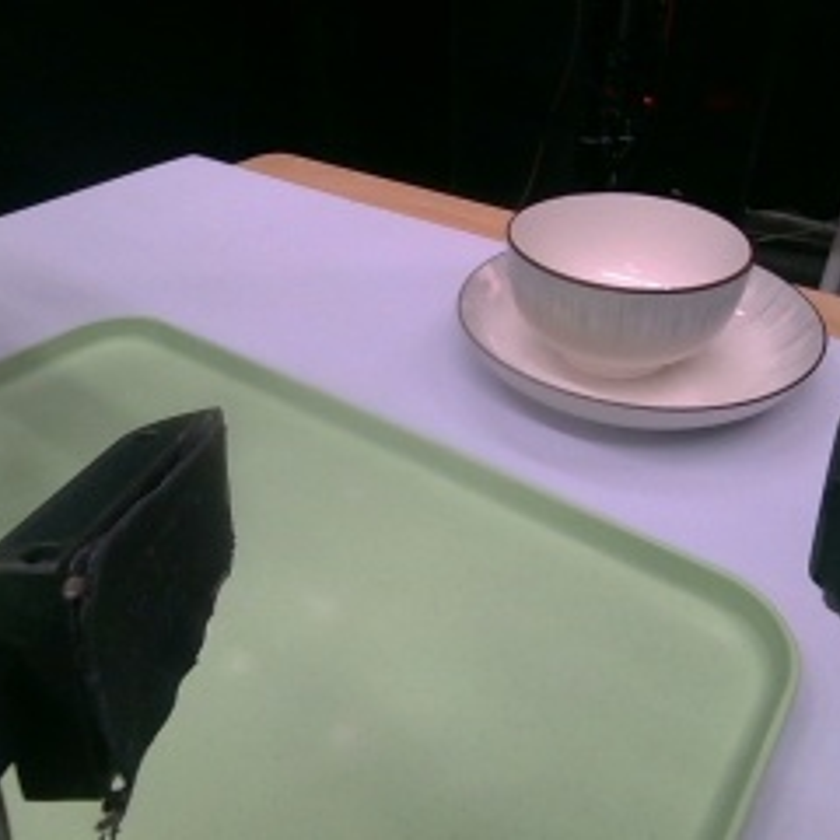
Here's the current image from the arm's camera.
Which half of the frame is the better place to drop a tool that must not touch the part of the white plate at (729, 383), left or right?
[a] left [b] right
[a] left
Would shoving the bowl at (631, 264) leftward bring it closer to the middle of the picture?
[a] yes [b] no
[a] yes
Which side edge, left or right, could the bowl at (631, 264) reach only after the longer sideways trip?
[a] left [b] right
[a] left
